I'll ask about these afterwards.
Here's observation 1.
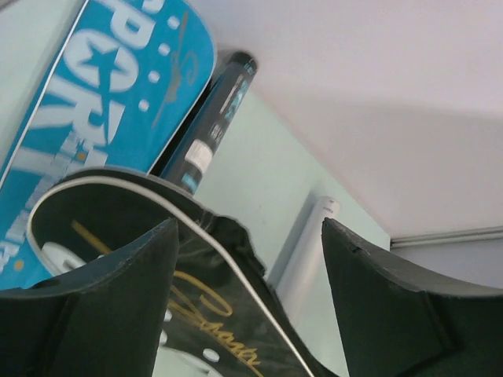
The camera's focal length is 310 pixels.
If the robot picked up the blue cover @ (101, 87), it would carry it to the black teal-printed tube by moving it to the right in the frame.
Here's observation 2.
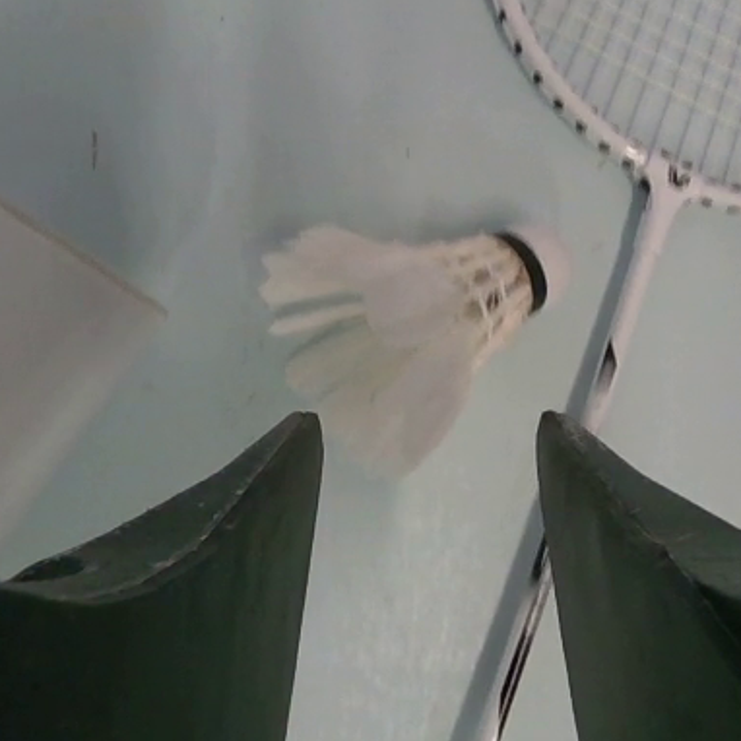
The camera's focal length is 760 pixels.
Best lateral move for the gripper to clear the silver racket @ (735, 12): left.
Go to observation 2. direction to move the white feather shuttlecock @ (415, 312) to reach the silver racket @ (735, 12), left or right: right
